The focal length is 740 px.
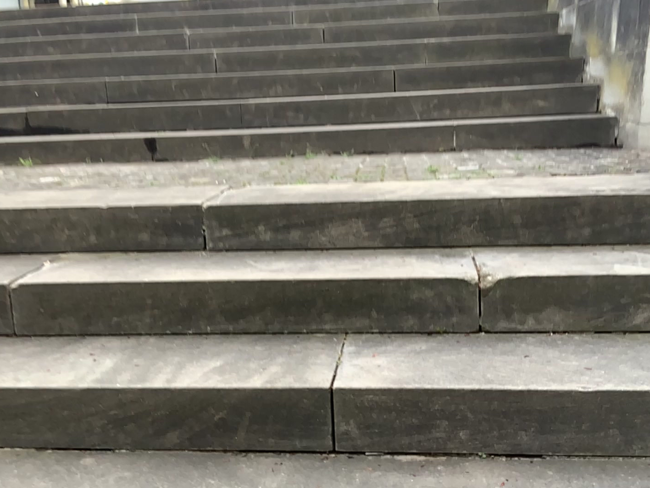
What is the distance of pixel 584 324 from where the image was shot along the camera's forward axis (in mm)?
1765

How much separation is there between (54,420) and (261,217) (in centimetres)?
81

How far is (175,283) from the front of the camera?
6.78ft

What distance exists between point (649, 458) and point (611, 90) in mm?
2371

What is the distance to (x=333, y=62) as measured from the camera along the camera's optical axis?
4.59m

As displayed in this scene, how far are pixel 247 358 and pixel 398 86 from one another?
2.80 m

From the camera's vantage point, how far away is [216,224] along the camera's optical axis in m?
2.20

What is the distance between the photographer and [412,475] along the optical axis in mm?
1477

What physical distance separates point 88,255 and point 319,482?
119 cm

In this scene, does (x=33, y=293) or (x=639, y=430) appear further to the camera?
(x=33, y=293)

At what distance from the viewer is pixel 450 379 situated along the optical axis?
160 centimetres

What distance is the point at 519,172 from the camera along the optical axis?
307cm

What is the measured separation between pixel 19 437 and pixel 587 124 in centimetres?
290

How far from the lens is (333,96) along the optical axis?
4174 millimetres

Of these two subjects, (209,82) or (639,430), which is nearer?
(639,430)

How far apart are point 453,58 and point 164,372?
3240 mm

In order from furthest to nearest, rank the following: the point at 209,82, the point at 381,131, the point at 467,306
the point at 209,82 → the point at 381,131 → the point at 467,306

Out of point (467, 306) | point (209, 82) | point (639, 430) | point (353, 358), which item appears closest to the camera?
point (639, 430)

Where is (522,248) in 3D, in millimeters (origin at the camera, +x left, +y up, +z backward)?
(-540, -12, -2007)

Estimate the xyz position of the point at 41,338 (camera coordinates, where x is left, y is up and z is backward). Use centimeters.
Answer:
(72, -24, -187)

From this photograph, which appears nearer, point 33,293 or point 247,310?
point 247,310

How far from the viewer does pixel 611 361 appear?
157 cm

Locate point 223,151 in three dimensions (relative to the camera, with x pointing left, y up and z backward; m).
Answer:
(0.53, 0.48, -3.82)
